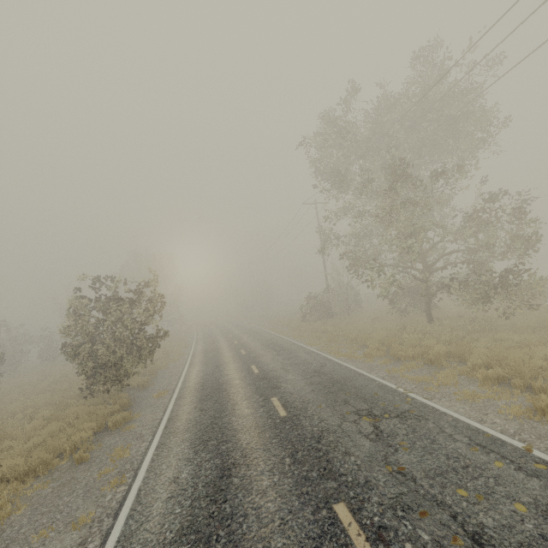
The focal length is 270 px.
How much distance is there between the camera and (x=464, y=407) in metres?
6.94

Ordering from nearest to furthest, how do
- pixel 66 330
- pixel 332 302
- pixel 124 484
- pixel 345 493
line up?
pixel 345 493, pixel 124 484, pixel 66 330, pixel 332 302

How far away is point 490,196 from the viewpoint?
1225 cm

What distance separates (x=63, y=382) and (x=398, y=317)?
24.2 metres

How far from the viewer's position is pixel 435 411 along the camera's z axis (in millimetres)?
6695

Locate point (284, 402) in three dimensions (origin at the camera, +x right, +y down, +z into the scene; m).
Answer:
(0.34, 4.03, 8.63)

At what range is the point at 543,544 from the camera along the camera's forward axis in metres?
3.22

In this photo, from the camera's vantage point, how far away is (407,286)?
65.4 feet

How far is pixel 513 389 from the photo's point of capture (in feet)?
24.1

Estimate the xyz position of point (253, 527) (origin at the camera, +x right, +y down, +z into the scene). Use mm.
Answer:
(-305, 3851, 4156)

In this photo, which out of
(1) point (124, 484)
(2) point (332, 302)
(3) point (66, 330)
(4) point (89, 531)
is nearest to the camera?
(4) point (89, 531)

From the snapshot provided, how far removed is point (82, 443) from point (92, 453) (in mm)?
1289

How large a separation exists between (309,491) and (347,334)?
1331 centimetres

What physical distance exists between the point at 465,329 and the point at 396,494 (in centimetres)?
1276

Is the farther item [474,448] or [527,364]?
[527,364]

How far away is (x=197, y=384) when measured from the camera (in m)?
12.7

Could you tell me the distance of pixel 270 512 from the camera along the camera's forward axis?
4.39 metres

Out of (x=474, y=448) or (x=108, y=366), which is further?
(x=108, y=366)

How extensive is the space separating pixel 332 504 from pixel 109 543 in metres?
3.73

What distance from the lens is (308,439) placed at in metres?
6.25

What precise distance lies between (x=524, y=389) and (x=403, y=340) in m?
6.24

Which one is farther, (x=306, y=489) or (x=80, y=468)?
(x=80, y=468)

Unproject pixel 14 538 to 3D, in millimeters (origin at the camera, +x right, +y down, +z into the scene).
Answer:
(-4963, 5061, 5250)
